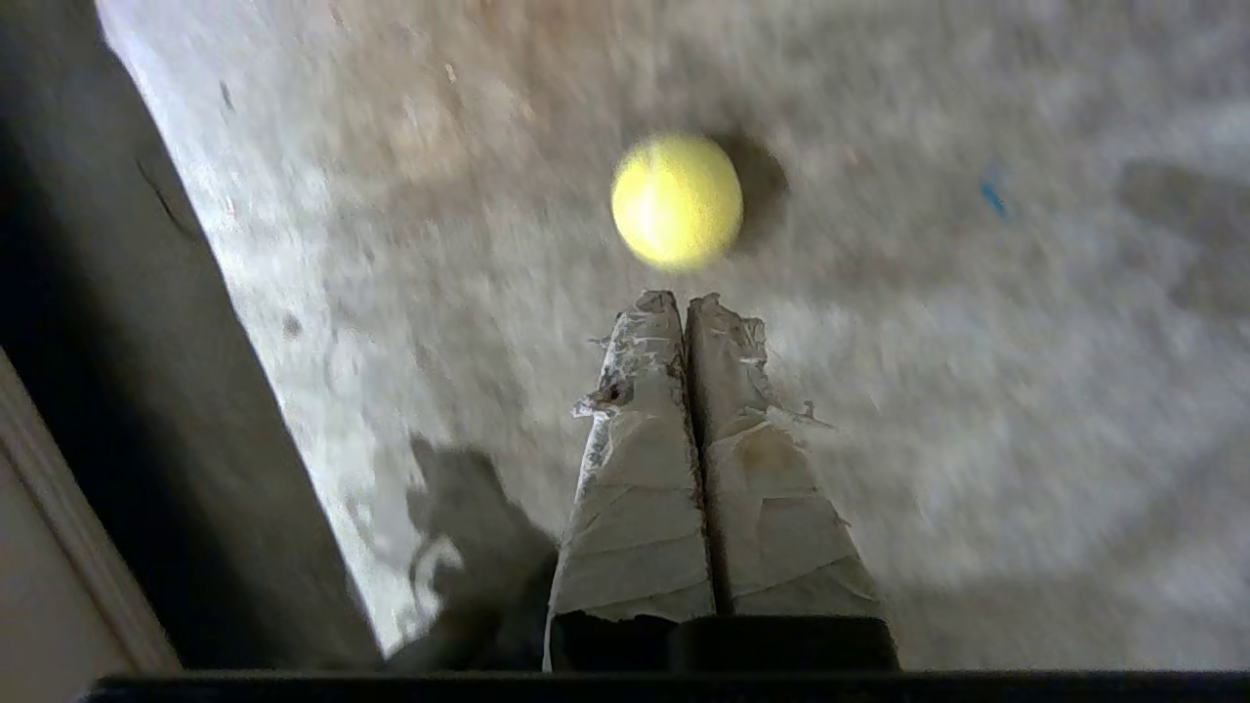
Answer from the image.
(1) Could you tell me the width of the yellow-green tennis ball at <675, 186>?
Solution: 6.5 centimetres.
